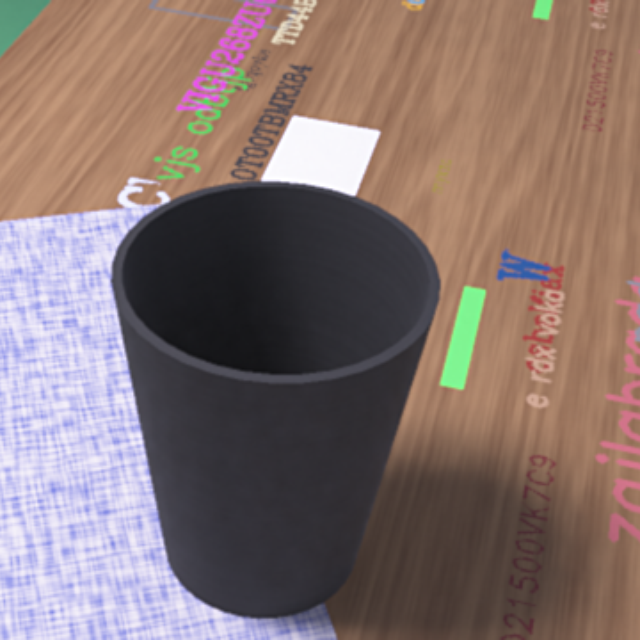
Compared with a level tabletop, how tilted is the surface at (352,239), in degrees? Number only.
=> 83
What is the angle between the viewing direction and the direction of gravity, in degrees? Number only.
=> 51
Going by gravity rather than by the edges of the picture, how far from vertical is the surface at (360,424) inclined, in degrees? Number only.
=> 7
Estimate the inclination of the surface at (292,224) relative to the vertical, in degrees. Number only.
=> 7
